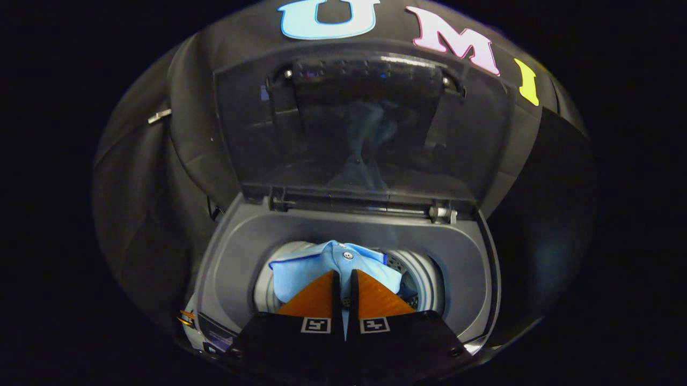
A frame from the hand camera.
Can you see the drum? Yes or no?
Yes
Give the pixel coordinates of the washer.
(x=343, y=236)
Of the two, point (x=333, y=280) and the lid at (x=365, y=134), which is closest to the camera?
Point (x=333, y=280)
